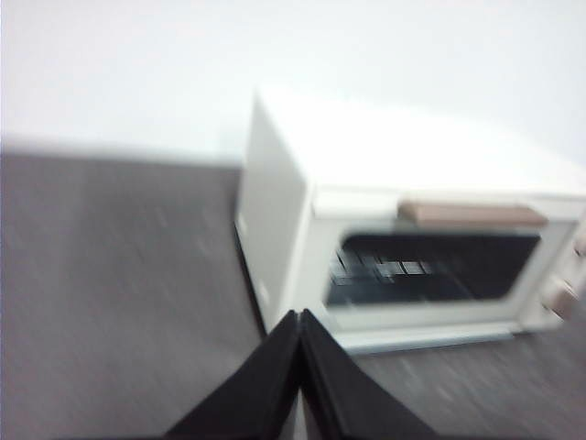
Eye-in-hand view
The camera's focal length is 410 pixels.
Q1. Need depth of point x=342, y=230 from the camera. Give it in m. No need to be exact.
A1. Roughly 0.34 m from the viewpoint.

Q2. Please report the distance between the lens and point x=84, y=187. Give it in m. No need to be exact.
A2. Its depth is about 0.62 m.

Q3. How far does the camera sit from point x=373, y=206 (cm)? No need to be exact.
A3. Looks like 33 cm.

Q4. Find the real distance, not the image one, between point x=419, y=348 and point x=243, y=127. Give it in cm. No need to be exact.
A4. About 49 cm.

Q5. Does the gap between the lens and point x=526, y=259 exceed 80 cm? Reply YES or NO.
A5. NO

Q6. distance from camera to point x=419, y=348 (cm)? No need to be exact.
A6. Somewhere near 47 cm.

